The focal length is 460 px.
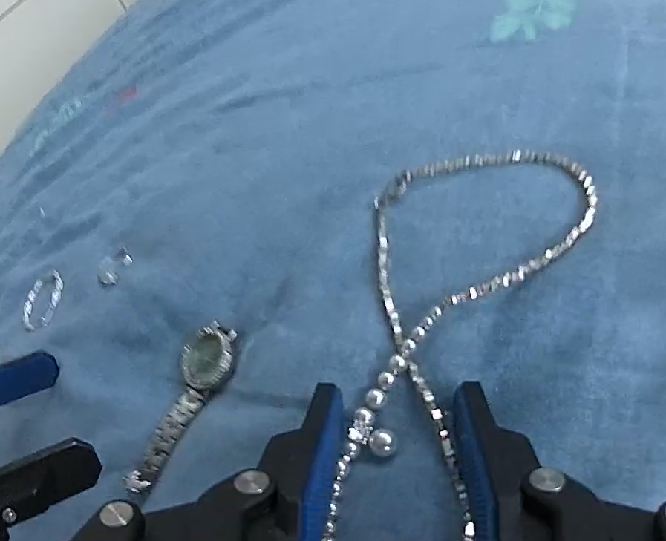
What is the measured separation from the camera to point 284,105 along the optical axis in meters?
0.24

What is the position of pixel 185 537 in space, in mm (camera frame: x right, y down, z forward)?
(-29, 48, 70)

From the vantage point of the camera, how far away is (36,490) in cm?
10.9

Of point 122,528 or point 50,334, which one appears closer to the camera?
point 122,528

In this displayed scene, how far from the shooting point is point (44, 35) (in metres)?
0.96

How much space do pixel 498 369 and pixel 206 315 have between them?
111 millimetres

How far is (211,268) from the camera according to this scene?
18.5 centimetres

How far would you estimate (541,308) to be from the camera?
0.393 feet

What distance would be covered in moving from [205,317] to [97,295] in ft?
0.27

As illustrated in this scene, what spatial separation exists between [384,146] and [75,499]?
0.20 meters

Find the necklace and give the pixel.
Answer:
[405, 363]

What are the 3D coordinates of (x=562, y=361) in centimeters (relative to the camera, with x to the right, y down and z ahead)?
(6.0, 2.4, 10.8)

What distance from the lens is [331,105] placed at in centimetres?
21.9

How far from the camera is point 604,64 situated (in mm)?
169

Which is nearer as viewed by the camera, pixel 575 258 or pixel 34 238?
pixel 575 258

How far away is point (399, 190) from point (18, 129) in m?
0.77

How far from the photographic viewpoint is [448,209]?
153 millimetres

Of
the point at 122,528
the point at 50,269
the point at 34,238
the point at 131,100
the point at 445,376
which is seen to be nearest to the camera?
the point at 122,528
